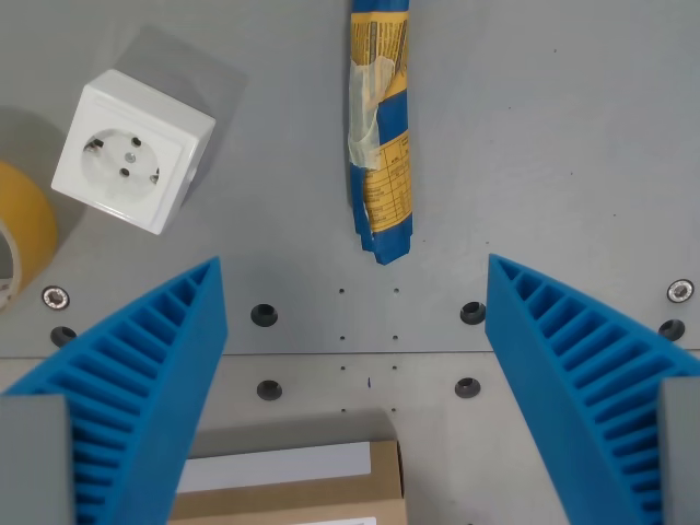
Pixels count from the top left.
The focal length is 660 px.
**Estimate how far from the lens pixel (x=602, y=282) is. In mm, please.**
approx. 436 mm

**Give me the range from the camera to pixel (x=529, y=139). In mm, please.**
approx. 394 mm

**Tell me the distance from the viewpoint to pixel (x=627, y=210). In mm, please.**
approx. 415 mm

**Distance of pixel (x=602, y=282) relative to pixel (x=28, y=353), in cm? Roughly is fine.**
approx. 39 cm

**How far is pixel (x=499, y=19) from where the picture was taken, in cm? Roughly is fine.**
approx. 37 cm

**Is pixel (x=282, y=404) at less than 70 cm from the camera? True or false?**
true

